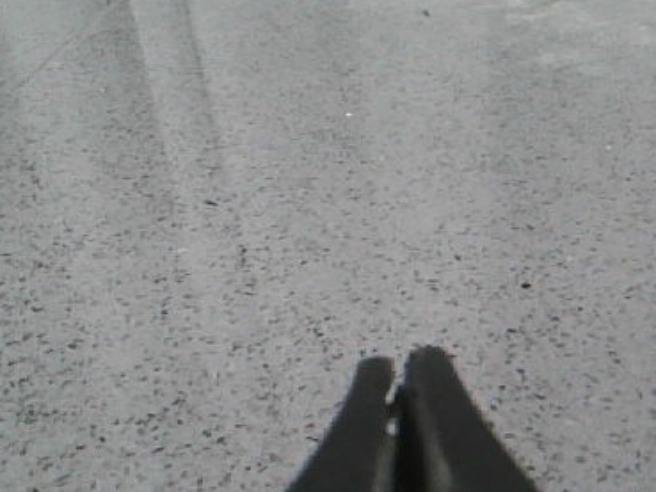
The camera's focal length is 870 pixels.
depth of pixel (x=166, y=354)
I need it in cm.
Close to 26.0cm.
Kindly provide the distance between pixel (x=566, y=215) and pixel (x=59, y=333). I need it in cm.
Straight line: 17.5cm.
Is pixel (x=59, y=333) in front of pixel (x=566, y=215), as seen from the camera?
yep
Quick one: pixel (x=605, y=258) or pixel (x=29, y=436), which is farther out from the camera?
Pixel (x=605, y=258) is farther.
